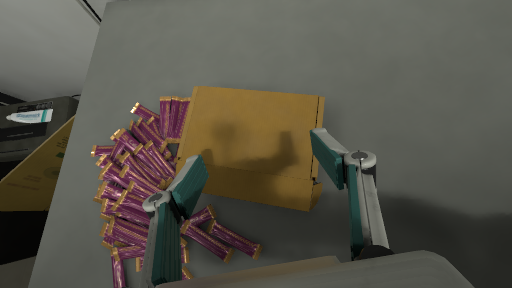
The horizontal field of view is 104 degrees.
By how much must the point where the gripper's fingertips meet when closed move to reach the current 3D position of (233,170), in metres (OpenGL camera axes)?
(-0.033, -0.023, -0.112)

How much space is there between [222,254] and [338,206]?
0.617 ft

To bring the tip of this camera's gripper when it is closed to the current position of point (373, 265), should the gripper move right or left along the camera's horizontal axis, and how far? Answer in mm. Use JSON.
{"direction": "right", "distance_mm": 25}

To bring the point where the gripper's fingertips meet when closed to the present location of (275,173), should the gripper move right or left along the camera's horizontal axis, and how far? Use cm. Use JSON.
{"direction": "right", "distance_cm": 2.6}

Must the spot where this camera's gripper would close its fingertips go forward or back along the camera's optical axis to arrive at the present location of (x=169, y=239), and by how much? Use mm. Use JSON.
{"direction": "back", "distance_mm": 70}

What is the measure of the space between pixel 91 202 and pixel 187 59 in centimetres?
31.6

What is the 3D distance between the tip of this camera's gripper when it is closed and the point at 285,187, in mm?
117

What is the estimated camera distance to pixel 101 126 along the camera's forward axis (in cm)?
38.8

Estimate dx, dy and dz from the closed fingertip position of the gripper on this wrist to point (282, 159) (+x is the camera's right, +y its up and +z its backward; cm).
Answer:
(3.6, -0.7, -10.6)

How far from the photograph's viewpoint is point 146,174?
0.332 metres

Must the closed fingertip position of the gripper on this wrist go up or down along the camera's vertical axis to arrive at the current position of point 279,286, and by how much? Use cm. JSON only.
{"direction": "down", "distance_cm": 1.8}

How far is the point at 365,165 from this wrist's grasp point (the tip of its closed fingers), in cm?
8.6

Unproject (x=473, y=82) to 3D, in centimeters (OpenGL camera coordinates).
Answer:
(34.0, 9.6, -31.2)

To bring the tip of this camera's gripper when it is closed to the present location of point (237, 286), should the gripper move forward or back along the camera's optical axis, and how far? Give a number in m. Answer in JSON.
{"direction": "back", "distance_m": 0.125}

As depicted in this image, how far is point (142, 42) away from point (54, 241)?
0.407 meters

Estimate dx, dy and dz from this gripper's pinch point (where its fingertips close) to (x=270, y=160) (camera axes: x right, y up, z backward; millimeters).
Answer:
(19, -9, -108)

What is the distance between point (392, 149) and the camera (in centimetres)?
30.6

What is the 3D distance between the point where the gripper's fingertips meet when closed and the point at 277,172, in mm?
109

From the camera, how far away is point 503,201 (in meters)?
0.271

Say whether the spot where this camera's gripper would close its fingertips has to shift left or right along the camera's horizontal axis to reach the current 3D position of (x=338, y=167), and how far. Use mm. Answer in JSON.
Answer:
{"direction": "right", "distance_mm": 50}
